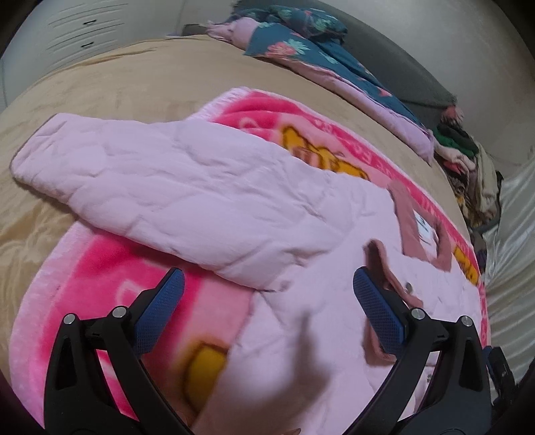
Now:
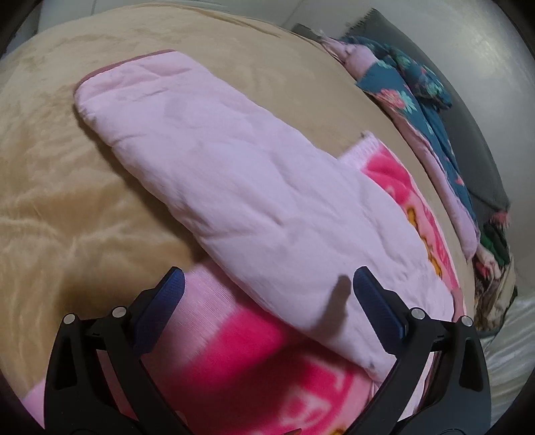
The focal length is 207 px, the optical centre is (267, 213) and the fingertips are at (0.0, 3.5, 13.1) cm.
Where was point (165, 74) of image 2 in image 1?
[53, 132]
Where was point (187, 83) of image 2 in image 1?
[63, 131]
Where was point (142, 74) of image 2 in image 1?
[40, 140]
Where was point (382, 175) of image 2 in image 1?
[239, 113]
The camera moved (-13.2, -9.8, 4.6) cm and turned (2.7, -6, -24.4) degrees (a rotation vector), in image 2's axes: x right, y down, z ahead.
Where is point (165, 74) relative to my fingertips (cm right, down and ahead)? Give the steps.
In image 1: (53, 132)
Lens distortion: too large to triangulate
Depth by eye ≈ 15.7 cm
Right of the camera ≈ -10.5 cm
Down from the camera ≈ -14.3 cm
From the fingertips = (right, down, depth) - fingertips = (-10.5, -14.3, 15.7) - (0.0, 3.5, 13.1) = (-10.5, -17.8, 2.6) cm
Would the fingertips close on that exact spot? no
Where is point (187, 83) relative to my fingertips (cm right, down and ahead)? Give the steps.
In image 1: (63, 131)
Lens distortion: too large to triangulate
Depth by eye ≈ 16.4 cm
Right of the camera ≈ -7.9 cm
Down from the camera ≈ -13.0 cm
From the fingertips = (right, down, depth) - fingertips = (-7.9, -13.0, 16.4) - (0.0, 3.5, 13.1) = (-7.9, -16.5, 3.3) cm
Would the fingertips close on that exact spot? no
